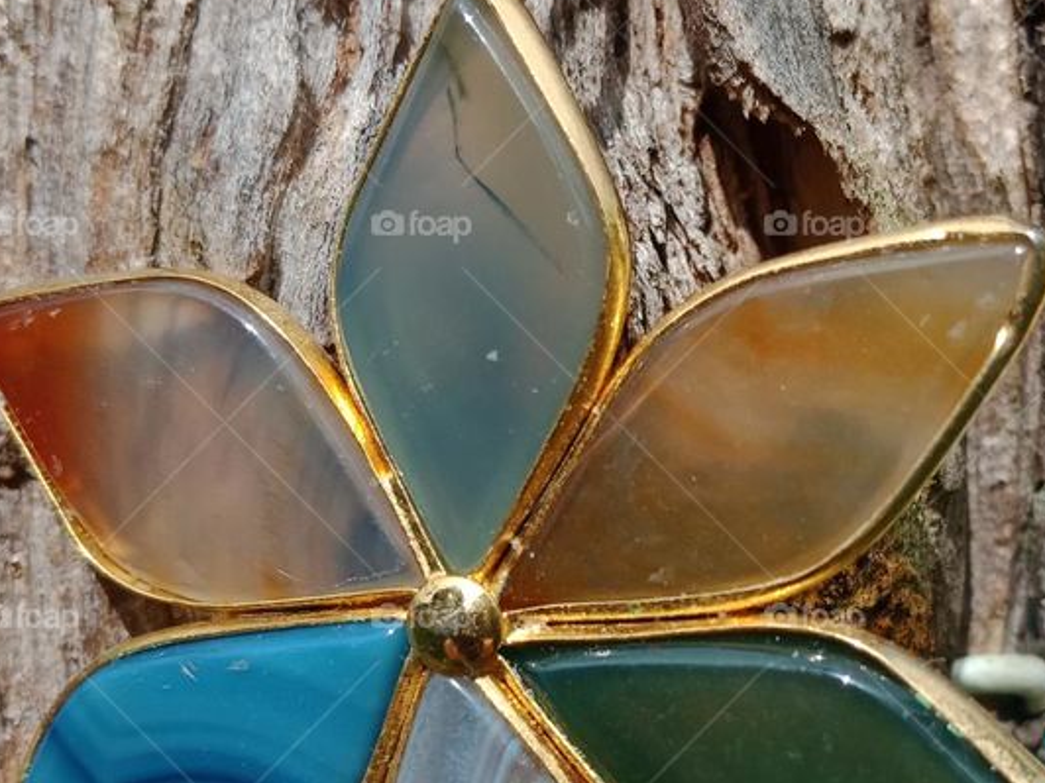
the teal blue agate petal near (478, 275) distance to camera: 14.6 cm
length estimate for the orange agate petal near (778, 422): 3.6 cm
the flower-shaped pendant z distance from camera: 14.5 cm
